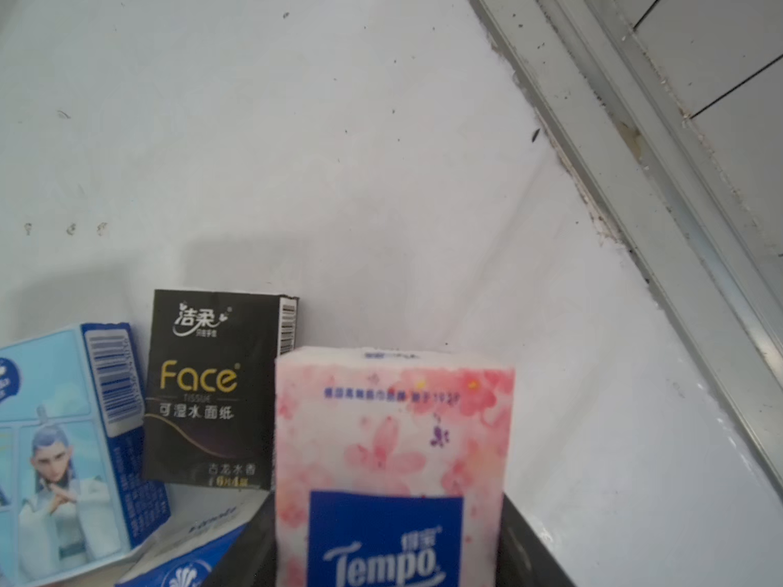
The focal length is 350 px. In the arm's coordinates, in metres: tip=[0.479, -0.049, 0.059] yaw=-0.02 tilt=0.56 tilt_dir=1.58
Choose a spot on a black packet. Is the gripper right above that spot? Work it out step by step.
Black packet: pixel (214, 385)
Spot straight below the gripper: (391, 506)
Gap right in the picture: about -0.059 m
Gap up in the picture: about 0.029 m
Picture right, in the arm's axes = (cos(yaw), sin(yaw)) = (cos(-0.02), sin(-0.02)) = (1.000, -0.020)
Picture up, in the arm's axes = (-sin(yaw), cos(yaw)) = (0.020, 1.000)
Move = gap right * picture right + gap up * picture up = -0.059 * (1.000, -0.020) + 0.029 * (0.020, 1.000) = (-0.058, 0.030) m
Goal = tip + move = (0.479, -0.049) + (-0.058, 0.030) = (0.421, -0.019) m
Distance to move = sqrt((-0.058)^2 + 0.030^2) = 0.065 m
Lined up (within 0.02 m)? 0.065 >= 0.02, so no
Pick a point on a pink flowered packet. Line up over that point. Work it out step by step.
Pink flowered packet: pixel (388, 428)
Spot straight below the gripper: (391, 506)
Gap right in the picture: about 0.000 m
Gap up in the picture: about 0.026 m
Picture right, in the arm's axes = (cos(yaw), sin(yaw)) = (cos(-0.02), sin(-0.02)) = (1.000, -0.020)
Picture up, in the arm's axes = (-sin(yaw), cos(yaw)) = (0.020, 1.000)
Move = gap right * picture right + gap up * picture up = 0.000 * (1.000, -0.020) + 0.026 * (0.020, 1.000) = (0.001, 0.026) m
Goal = tip + move = (0.479, -0.049) + (0.001, 0.026) = (0.480, -0.023) m
Distance to move = sqrt(0.001^2 + 0.026^2) = 0.026 m
Lined up already (within 0.02 m)? 0.026 >= 0.02, so no
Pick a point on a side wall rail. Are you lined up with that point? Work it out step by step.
Side wall rail: pixel (682, 257)
Spot straight below the gripper: (391, 506)
Gap right in the picture: about 0.120 m
Gap up in the picture: about 0.074 m
Picture right, in the arm's axes = (cos(yaw), sin(yaw)) = (cos(-0.02), sin(-0.02)) = (1.000, -0.020)
Picture up, in the arm's axes = (-sin(yaw), cos(yaw)) = (0.020, 1.000)
Move = gap right * picture right + gap up * picture up = 0.120 * (1.000, -0.020) + 0.074 * (0.020, 1.000) = (0.121, 0.072) m
Goal = tip + move = (0.479, -0.049) + (0.121, 0.072) = (0.600, 0.023) m
Distance to move = sqrt(0.121^2 + 0.072^2) = 0.141 m
Lined up (within 0.02 m)? 0.141 >= 0.02, so no
